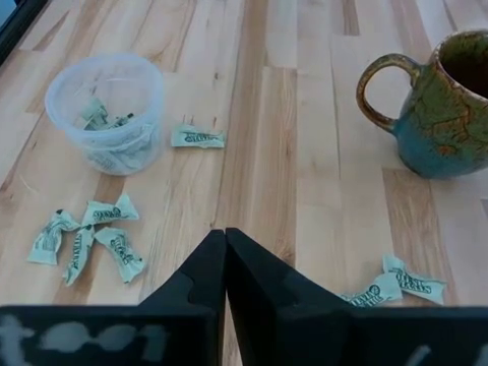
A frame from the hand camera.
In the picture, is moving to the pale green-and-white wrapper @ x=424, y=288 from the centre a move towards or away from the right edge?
towards
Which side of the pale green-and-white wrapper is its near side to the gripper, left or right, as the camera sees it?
left
